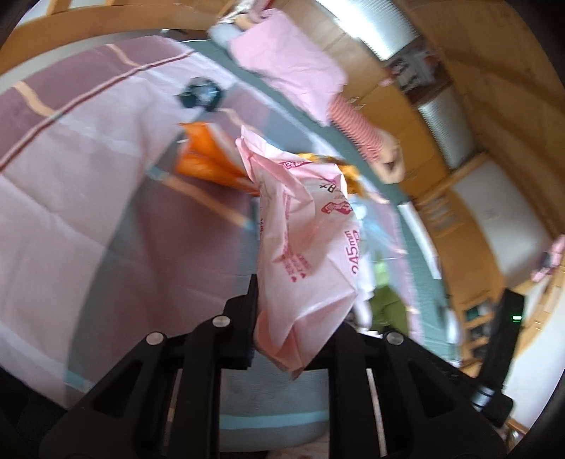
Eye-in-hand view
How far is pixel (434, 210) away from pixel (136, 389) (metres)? 2.046 metres
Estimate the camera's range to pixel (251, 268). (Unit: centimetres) 21.9 centimetres
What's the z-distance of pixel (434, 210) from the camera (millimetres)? 1492 millimetres
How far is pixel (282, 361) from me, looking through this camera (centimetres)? 6.5 centimetres
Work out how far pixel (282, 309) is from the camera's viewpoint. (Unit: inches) 2.7 inches
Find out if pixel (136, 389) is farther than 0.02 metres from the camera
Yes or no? yes
